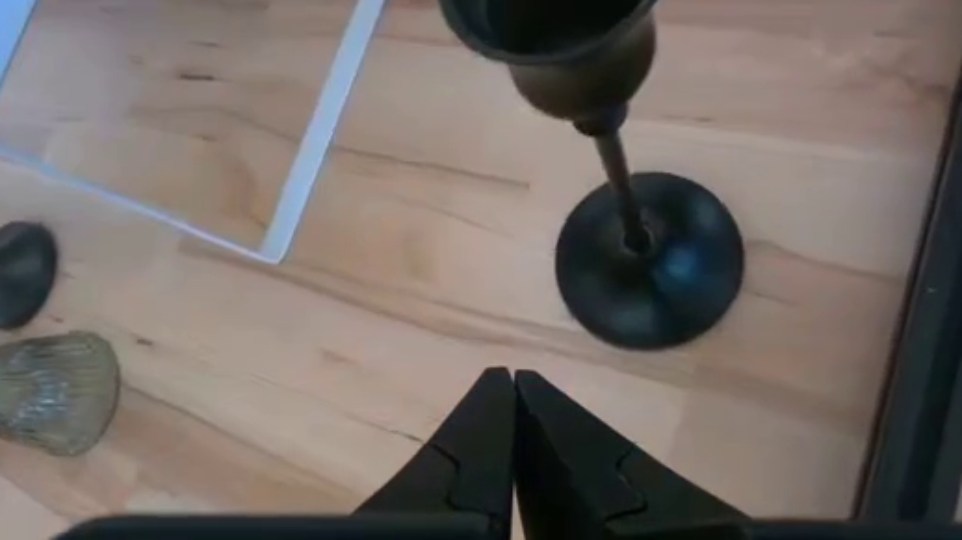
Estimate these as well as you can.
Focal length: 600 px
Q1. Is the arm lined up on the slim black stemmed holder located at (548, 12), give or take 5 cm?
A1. no

